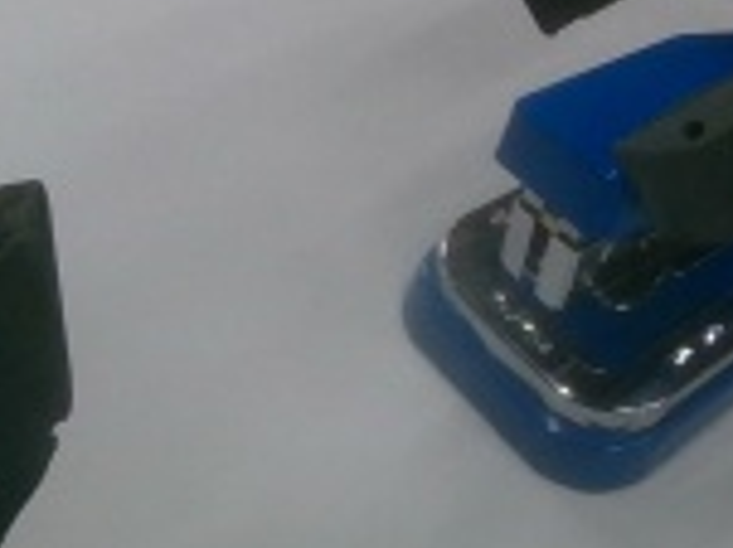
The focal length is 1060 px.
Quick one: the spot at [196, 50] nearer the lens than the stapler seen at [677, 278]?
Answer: no
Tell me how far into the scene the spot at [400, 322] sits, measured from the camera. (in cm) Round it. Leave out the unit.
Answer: 21
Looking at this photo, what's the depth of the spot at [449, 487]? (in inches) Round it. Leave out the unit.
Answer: 7
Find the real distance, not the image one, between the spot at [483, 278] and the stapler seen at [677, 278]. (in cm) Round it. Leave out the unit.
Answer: 4
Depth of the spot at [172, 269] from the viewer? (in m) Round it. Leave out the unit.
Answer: 0.21
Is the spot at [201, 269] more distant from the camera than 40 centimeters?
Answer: no
